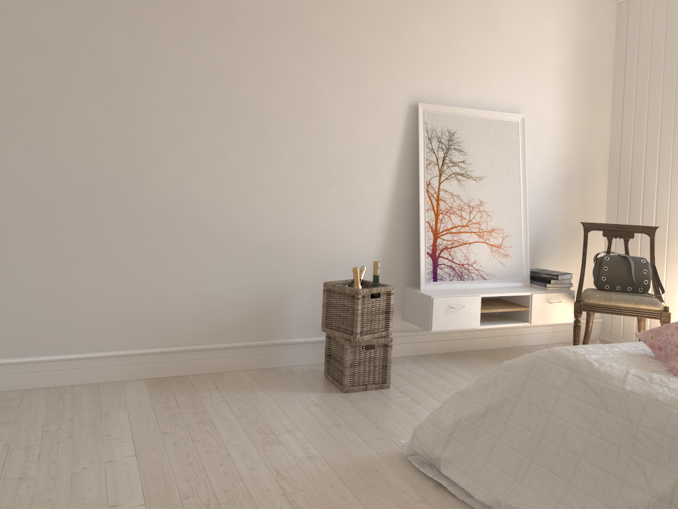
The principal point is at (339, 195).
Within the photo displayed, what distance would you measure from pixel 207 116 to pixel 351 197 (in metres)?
0.97

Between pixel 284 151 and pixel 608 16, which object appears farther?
pixel 608 16

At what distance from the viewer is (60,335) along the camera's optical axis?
9.57ft

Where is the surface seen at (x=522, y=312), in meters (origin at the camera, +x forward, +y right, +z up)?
(3.76, 1.18, -0.75)

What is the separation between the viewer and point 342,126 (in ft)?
11.5

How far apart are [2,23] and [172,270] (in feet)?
4.75

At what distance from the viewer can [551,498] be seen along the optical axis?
178 cm

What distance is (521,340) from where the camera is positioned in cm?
408

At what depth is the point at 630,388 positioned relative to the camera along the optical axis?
1765 millimetres

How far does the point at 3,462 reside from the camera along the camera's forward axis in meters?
2.13

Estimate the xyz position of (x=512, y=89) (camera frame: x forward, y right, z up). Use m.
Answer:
(4.00, 1.18, 0.72)

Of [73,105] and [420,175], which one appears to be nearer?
[73,105]

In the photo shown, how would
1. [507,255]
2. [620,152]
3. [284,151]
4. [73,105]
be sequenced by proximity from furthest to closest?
[620,152] → [507,255] → [284,151] → [73,105]

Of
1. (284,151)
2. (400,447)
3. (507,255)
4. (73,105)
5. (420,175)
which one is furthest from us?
(507,255)

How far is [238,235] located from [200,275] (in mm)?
299

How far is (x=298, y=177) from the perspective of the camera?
340cm

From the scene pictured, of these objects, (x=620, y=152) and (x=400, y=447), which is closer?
(x=400, y=447)

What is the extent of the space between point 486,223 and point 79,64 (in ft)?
8.44

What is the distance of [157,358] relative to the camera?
3.10m

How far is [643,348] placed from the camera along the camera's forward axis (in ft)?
7.25

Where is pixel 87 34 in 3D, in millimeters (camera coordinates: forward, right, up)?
(2921, -1260, 803)

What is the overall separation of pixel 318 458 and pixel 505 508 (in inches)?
29.4

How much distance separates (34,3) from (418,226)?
2.46m
